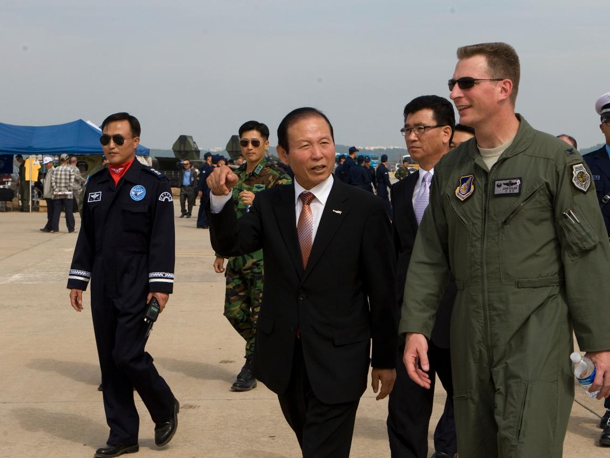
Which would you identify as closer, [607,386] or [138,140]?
[607,386]

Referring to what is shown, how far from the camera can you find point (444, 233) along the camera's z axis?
3504mm

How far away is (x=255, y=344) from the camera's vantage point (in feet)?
12.8

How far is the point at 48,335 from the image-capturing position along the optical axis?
912 cm

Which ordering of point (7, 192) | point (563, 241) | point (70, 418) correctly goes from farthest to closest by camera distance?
point (7, 192) → point (70, 418) → point (563, 241)

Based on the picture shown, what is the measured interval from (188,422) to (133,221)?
5.22 ft

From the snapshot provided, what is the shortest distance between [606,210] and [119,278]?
313cm

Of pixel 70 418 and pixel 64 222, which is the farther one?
pixel 64 222

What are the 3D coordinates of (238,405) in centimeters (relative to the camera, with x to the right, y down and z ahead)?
(-49, 130, 658)

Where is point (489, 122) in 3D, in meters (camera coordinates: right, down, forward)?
(0.70, -0.40, 3.35)

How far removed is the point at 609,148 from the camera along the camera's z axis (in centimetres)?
588

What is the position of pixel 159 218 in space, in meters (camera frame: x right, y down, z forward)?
(-0.89, -0.06, 5.42)

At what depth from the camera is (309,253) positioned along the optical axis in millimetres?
3770

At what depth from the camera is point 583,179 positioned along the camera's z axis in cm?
316

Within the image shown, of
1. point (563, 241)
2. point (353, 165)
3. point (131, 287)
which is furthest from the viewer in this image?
point (353, 165)

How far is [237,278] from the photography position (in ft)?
22.9

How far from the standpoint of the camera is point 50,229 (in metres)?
21.8

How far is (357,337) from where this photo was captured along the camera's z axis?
3.76 metres

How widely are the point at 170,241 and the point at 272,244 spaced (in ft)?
5.73

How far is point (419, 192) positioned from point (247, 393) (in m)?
2.74

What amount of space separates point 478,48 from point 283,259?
1183 mm

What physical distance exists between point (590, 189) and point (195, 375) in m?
4.99

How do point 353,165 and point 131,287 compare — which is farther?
point 353,165
